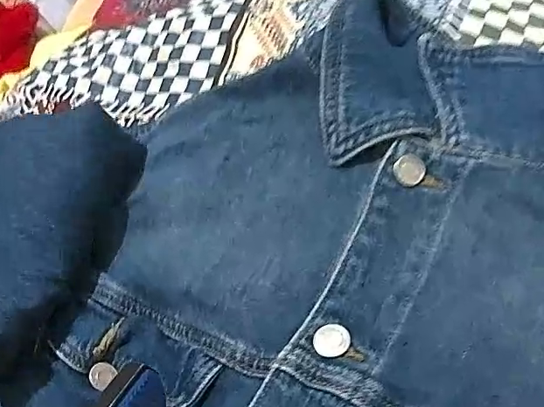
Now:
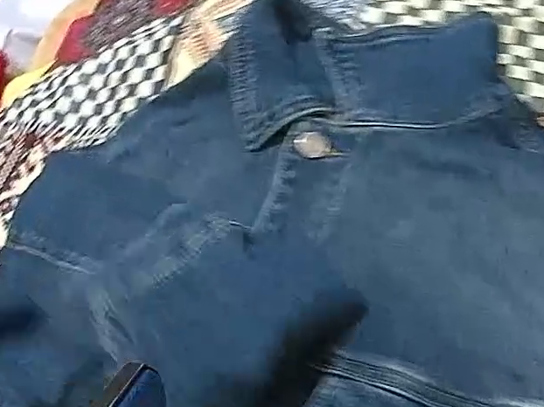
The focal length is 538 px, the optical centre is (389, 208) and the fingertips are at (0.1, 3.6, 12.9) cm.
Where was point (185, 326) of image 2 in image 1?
[254, 363]
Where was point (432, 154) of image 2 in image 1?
[541, 199]
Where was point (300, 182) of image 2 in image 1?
[392, 214]
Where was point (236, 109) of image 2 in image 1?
[323, 116]
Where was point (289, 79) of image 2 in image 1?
[392, 90]
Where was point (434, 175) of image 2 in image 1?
[542, 225]
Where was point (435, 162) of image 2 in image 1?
[543, 209]
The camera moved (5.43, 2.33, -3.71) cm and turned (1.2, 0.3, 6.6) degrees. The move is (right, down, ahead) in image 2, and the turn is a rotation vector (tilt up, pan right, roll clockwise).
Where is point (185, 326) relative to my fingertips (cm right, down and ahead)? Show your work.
In image 1: (254, 363)
Lens distortion: too large to triangulate
Depth by eye ≈ 23.4 cm
Right of the camera ≈ -9.5 cm
Down from the camera ≈ 5.5 cm
Offset = (right, down, depth) - fingertips = (-9.5, 5.5, 23.4) - (0.1, 3.6, 12.9) = (-9.6, 1.9, 10.5) cm
Between the fingers? no
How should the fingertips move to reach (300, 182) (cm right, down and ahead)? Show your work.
In image 1: (392, 214)
Lens distortion: small
With the camera's turn undone = (392, 214) rotated by (-1.2, -0.3, -6.6) degrees = (391, 225)
Parallax in x = 391 - 300 = 91 px
Pixels from centre = 391 - 389 = 2 px
Depth = (focal length · move right - pixels from centre · move ahead) / parallax = (538 · 5.43 - 2 · (-3.71)) / 91 = (2921.34 - (-7.42)) / 91 = 2928.76 / 91 = 32.2 cm
Right of the camera = (x - centre x) · depth / focal length = (300 - 389) · 32.2 / 538 = -5.3 cm
Down from the camera = (y - centre y) · depth / focal length = (182 - 208) · 32.2 / 538 = -1.6 cm
Offset = (right, down, depth) - fingertips = (-5.3, -1.6, 32.2) - (0.1, 3.6, 12.9) = (-5.4, -5.2, 19.3) cm
Between the fingers? no
